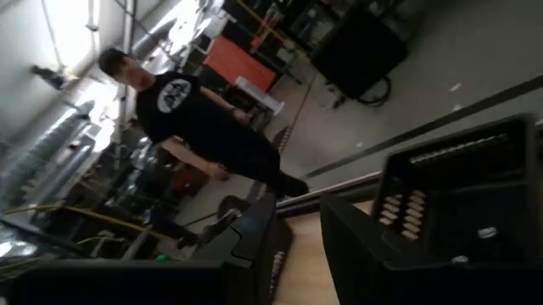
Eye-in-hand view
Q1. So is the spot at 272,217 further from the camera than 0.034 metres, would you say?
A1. yep

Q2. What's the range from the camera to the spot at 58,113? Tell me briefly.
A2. About 4.0 metres.

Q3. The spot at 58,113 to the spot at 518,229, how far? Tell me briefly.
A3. Approximately 5.1 metres.

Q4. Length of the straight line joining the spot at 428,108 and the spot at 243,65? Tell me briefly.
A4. About 3.8 metres, straight-line.

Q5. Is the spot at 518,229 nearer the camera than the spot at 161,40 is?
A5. yep

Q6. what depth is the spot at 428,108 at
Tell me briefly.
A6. Looks like 1.6 metres.

